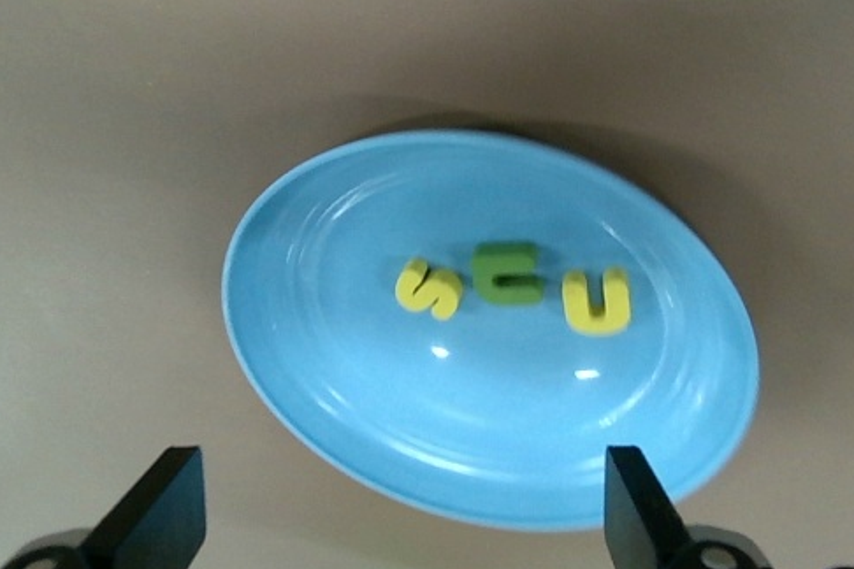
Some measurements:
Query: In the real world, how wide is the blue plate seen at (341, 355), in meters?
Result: around 0.192 meters
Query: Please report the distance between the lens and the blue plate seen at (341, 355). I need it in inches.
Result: around 11.3 inches
